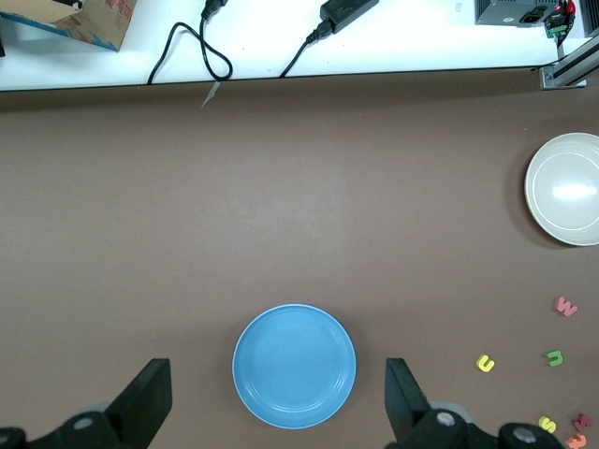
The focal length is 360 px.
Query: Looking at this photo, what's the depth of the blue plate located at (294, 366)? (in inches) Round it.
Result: 24 inches
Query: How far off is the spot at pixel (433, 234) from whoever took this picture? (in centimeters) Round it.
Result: 63 centimeters
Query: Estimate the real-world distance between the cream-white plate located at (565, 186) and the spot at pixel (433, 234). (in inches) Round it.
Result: 10 inches
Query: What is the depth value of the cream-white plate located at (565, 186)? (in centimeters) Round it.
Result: 64 centimeters
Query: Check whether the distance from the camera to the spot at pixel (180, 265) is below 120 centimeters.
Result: yes
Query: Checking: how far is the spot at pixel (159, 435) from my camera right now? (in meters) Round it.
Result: 0.59 meters
